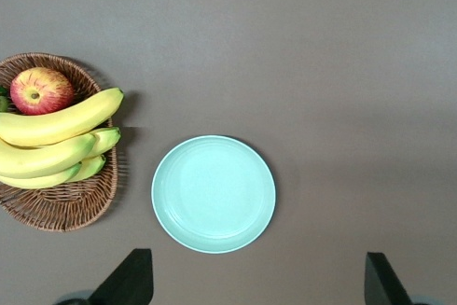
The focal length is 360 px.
Question: Along a one-metre shelf, which could you line up more of, end to end: the mint-green plate at (214, 193) or the red-yellow apple?
Answer: The red-yellow apple

Question: Compared with the red-yellow apple, is the mint-green plate at (214, 193) the object that calls for a wider grip from the robot hand?
Answer: Yes

Question: After a left-right mirror of this image, would the red-yellow apple sit in the left or right half?
Answer: Right

Question: If you read the photo like a line of English text, does the wicker basket at (55, 204) come after or before the middle?
Answer: Before

